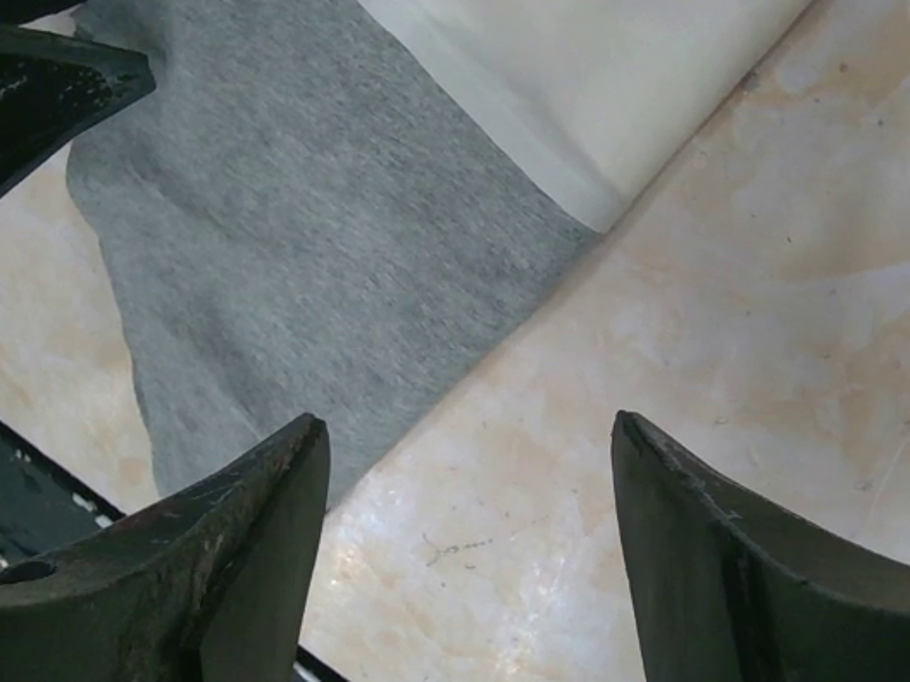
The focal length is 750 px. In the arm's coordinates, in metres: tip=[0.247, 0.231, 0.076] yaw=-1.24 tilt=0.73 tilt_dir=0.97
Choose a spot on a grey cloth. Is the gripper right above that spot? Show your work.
Grey cloth: at (335, 241)
Going straight down, the gripper lands at: (585, 340)
Offset right in the image ≈ -0.083 m
Offset up in the image ≈ 0.019 m
Image right, in the arm's axes = (cos(yaw), sin(yaw)) = (cos(-1.24), sin(-1.24)) = (0.325, -0.946)
Image up, in the arm's axes = (-sin(yaw), cos(yaw)) = (0.946, 0.325)
Move = offset right × image right + offset up × image up = -0.083 × (0.325, -0.946) + 0.019 × (0.946, 0.325) = (-0.009, 0.085) m
New position = tip + move = (0.247, 0.231) + (-0.009, 0.085) = (0.238, 0.316) m
Distance to move = √((-0.009)² + 0.085²) = 0.085 m
Lined up (within 0.02 m)? 0.085 ≥ 0.02, so no
